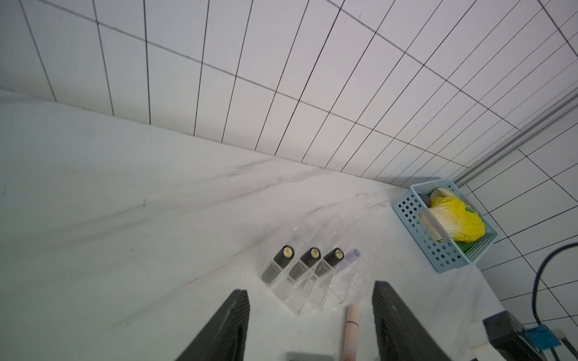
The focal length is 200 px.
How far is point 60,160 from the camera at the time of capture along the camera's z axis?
11.04 inches

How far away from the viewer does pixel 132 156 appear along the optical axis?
32.9cm

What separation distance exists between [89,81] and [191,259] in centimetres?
33.1

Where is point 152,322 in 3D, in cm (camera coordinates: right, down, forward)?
(-16.4, 14.7, 22.6)

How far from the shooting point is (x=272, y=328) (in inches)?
10.78

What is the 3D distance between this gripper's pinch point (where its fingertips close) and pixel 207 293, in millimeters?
225

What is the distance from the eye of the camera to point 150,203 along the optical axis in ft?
0.981

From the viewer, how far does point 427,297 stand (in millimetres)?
435

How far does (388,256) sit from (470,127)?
16.53 inches

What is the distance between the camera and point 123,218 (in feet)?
0.894

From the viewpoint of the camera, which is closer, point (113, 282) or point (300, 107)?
point (113, 282)

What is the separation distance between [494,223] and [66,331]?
37.56 inches

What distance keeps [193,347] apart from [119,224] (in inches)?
11.29

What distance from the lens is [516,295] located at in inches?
22.70

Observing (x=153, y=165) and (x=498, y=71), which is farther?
(x=498, y=71)

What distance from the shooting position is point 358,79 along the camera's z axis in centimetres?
41.5

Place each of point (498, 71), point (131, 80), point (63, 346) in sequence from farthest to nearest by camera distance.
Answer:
point (498, 71), point (131, 80), point (63, 346)

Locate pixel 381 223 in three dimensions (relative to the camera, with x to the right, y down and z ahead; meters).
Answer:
(0.207, 0.099, 0.513)

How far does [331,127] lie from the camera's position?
488mm

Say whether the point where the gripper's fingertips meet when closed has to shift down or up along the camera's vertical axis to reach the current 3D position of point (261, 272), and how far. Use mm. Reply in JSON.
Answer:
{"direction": "down", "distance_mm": 76}

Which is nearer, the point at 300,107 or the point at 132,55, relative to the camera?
the point at 132,55

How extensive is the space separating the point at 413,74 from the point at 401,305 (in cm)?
48.1

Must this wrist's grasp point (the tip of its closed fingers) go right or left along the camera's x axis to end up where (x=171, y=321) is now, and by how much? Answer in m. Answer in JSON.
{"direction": "left", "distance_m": 0.147}

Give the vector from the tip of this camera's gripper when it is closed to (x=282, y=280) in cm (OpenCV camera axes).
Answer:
(-2.6, 9.5, 22.1)

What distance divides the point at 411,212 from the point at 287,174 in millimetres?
338

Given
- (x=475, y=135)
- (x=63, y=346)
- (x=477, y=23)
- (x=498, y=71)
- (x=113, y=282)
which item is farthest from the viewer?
(x=475, y=135)

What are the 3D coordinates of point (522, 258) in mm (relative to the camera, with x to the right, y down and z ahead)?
(637, 206, 578)
